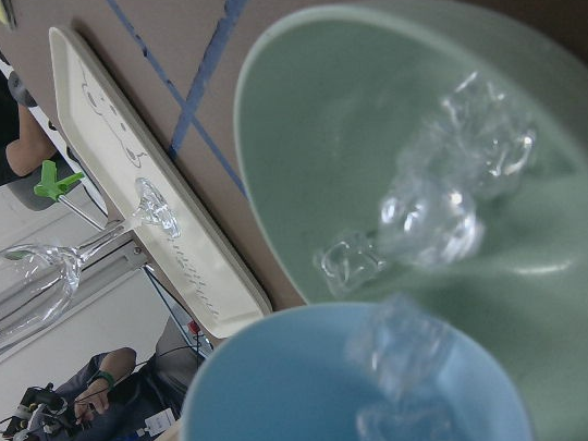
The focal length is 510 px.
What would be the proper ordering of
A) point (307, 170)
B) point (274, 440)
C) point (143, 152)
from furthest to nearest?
1. point (143, 152)
2. point (307, 170)
3. point (274, 440)

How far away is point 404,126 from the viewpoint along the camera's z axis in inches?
7.21

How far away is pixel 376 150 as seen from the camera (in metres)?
0.193

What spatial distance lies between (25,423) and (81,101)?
0.973 m

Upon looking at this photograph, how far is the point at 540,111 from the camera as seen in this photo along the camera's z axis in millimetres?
93

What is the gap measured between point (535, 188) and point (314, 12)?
0.090m

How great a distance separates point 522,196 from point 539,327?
0.044m

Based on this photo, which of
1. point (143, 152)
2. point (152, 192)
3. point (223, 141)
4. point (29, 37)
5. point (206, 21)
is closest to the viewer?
point (206, 21)

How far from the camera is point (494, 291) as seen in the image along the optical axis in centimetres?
18.1

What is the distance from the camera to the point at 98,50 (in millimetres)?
404

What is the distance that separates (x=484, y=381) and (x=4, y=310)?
40.6 centimetres

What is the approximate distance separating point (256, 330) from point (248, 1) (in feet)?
0.473

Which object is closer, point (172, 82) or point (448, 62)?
point (448, 62)

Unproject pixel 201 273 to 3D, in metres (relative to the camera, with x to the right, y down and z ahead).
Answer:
(-0.095, 0.055, 0.528)

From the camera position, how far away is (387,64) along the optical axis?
163 mm

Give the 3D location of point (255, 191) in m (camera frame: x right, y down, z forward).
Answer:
(-0.014, -0.011, 0.190)

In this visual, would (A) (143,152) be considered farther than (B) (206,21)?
Yes

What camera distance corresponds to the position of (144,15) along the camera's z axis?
0.310 meters

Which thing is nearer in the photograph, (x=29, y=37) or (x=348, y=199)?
(x=348, y=199)

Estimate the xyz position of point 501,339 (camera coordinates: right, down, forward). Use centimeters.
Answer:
(7.2, 4.1, 17.4)

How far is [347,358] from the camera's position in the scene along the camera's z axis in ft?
0.600

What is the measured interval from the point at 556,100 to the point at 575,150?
1.1 centimetres

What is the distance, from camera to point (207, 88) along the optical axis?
30.0cm
